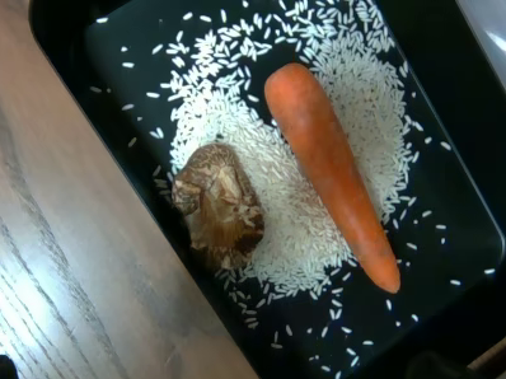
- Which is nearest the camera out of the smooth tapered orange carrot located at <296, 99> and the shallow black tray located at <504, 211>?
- The smooth tapered orange carrot
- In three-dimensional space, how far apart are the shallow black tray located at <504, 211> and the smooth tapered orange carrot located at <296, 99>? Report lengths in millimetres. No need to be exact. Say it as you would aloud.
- One hundred fifty-one millimetres
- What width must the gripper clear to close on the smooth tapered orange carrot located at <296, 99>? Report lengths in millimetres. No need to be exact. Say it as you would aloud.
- Twenty-four millimetres
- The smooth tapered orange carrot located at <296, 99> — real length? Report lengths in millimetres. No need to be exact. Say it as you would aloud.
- One hundred thirty-five millimetres
